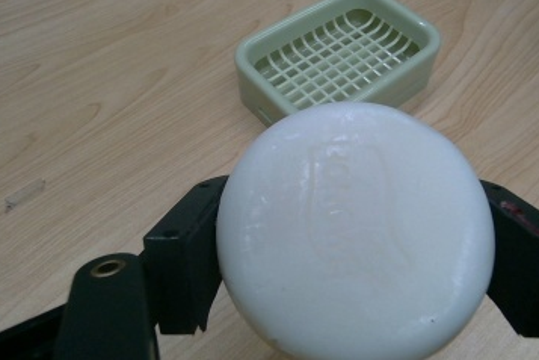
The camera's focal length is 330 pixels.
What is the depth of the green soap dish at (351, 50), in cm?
21.0
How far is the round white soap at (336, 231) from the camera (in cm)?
7.3
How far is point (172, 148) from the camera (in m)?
0.203
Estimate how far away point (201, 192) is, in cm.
8.5
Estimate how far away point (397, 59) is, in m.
0.222
